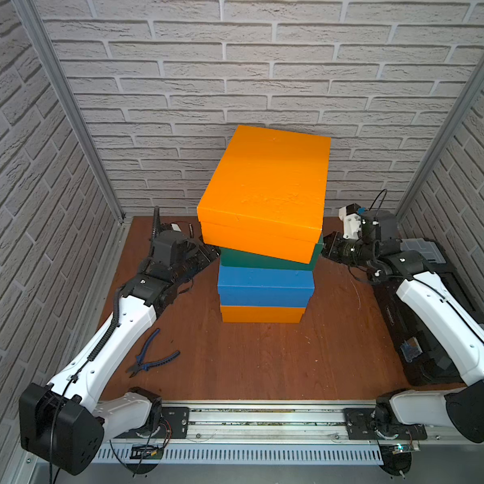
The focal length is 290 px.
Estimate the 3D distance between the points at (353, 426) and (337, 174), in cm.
83.1
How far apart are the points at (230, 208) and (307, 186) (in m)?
0.177
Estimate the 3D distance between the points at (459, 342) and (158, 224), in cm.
60.0
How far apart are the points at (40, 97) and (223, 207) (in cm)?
62.8
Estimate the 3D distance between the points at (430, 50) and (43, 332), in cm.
130.9
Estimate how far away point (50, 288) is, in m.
0.829
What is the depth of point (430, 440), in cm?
73.8
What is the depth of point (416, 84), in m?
0.867
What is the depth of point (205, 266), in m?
0.691
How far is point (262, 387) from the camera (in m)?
0.812
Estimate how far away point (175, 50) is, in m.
0.792
